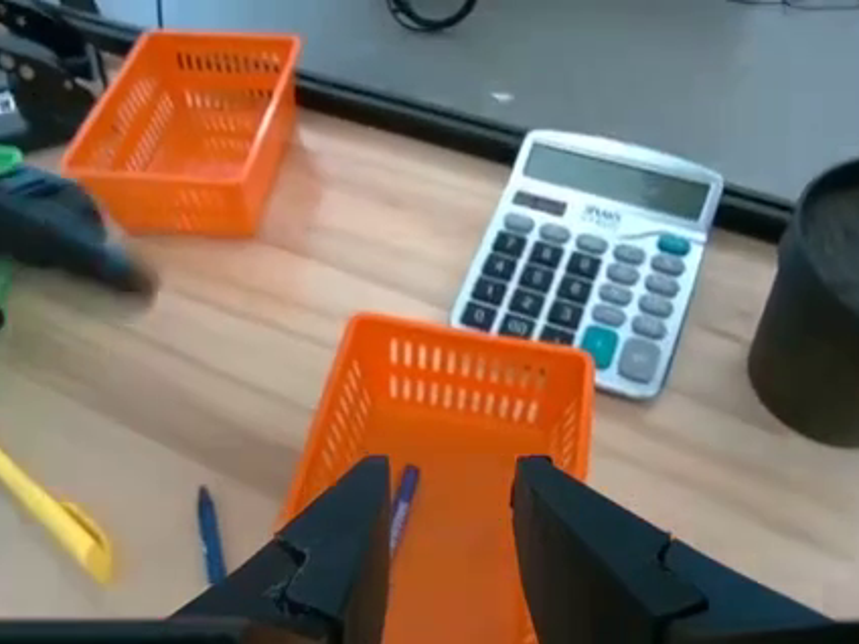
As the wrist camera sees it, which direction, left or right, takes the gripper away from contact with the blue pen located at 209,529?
right
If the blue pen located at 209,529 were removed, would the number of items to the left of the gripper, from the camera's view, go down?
yes
